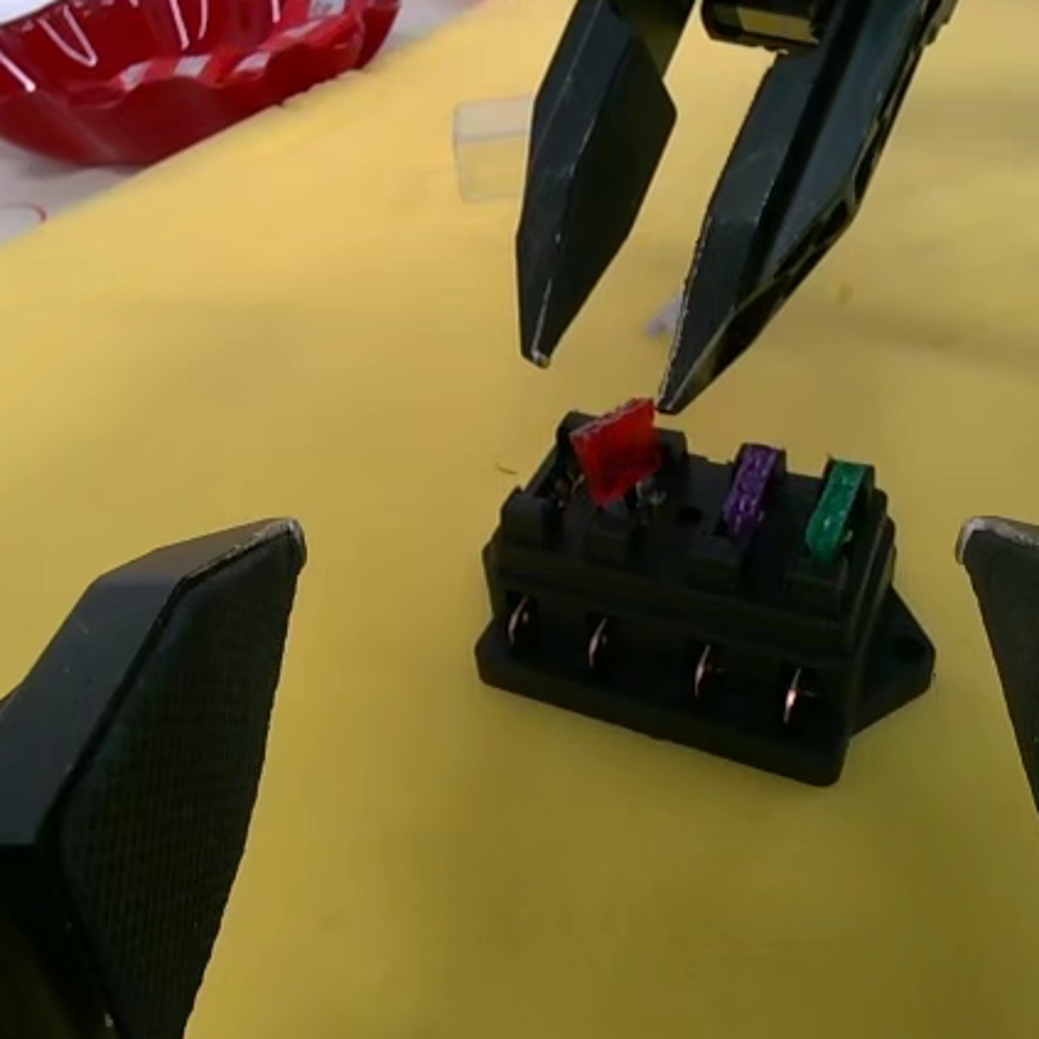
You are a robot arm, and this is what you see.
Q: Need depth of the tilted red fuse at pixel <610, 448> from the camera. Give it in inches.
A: about 6.5 inches
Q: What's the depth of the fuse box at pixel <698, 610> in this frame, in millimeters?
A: about 152 millimeters
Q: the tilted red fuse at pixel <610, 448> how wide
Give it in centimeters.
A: about 1.5 centimeters
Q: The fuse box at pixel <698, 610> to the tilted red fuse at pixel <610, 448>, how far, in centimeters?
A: about 3.1 centimeters
